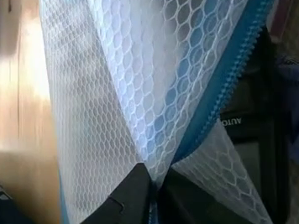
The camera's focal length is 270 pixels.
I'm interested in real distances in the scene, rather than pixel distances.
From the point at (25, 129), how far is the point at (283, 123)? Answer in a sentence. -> The segment joining the point at (25, 129) and the point at (283, 123) has a length of 23 cm.
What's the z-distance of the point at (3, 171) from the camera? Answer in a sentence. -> The picture puts the point at (3, 171) at a depth of 29 cm.
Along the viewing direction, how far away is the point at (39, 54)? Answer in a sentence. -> The distance from the camera to the point at (39, 54) is 26 cm.
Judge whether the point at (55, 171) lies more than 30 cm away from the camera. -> no
